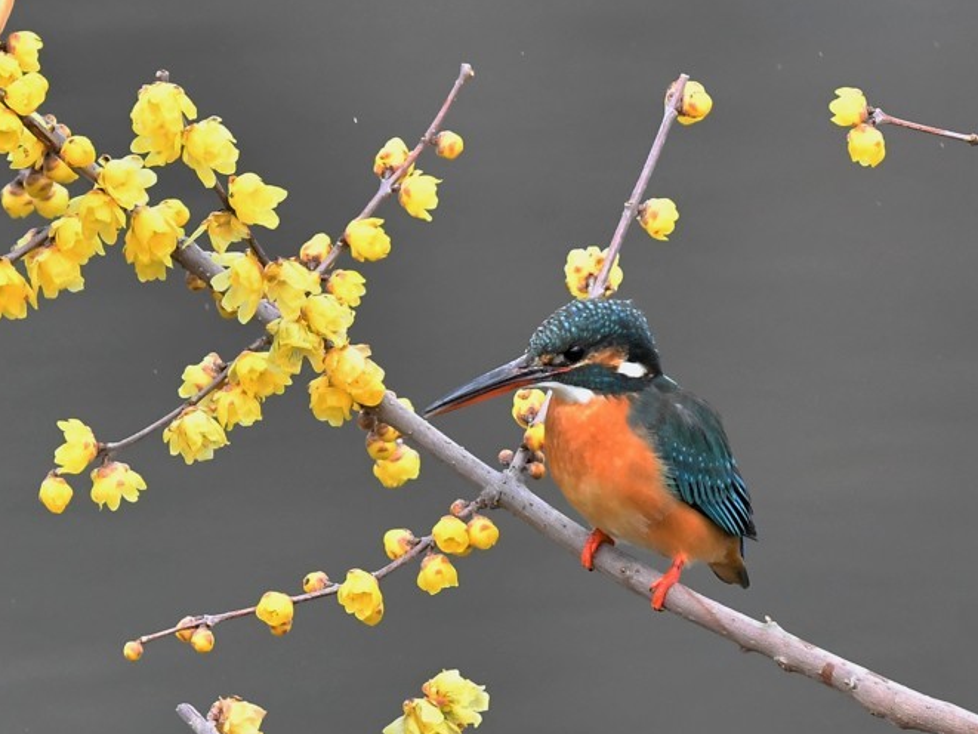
Q1. Give me a length estimate for the thin twig at <639, 187>. Measure in m.
A1. 0.068 meters

Q2. Camera-to-thin twig at <639, 187> range? Measure in m.
A2. 0.724 meters

